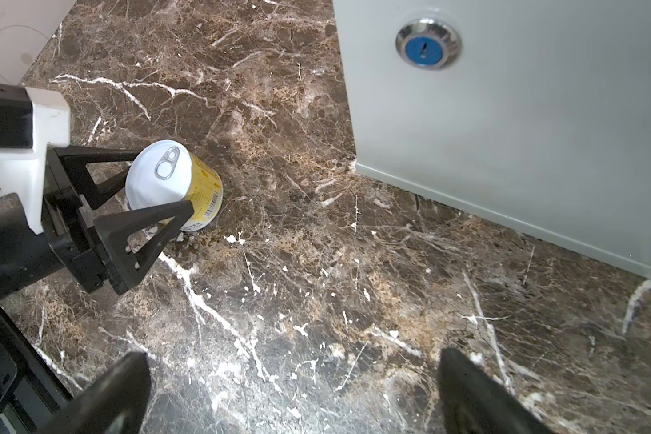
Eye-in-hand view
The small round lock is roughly 2.6 centimeters across.
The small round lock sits 12.2 centimeters from the camera.
